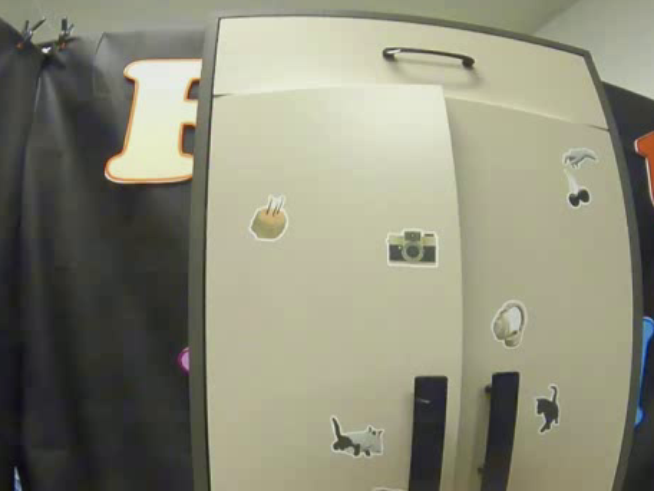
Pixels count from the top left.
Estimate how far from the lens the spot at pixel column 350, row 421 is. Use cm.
37.4 cm
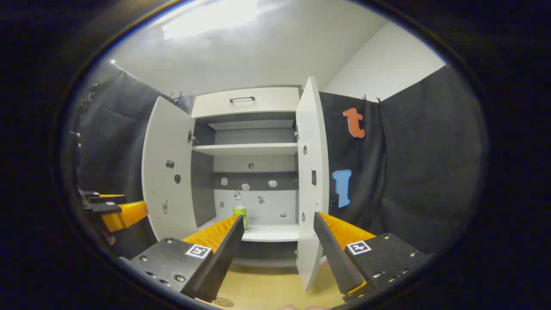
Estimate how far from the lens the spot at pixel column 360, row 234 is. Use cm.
8.3 cm
